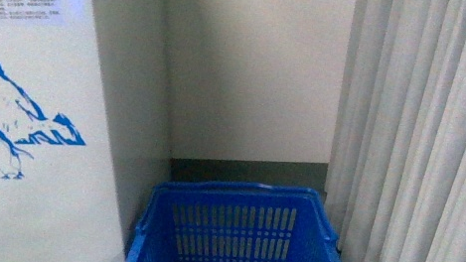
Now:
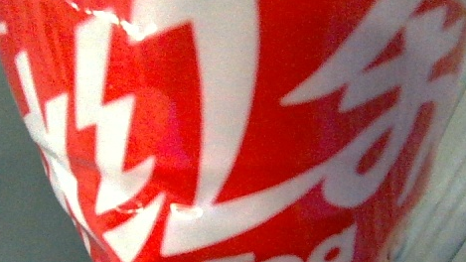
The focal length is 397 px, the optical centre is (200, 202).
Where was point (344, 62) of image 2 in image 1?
out of view
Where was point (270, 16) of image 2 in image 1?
out of view
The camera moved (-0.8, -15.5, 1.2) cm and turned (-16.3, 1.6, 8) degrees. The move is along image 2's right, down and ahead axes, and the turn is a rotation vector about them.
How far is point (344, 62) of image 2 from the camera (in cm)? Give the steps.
Same point in image 1: out of view, so can't triangulate
Depth by eye: about 4.7 cm
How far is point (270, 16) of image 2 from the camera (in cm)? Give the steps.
Same point in image 1: out of view, so can't triangulate
Depth by eye: about 4.4 cm
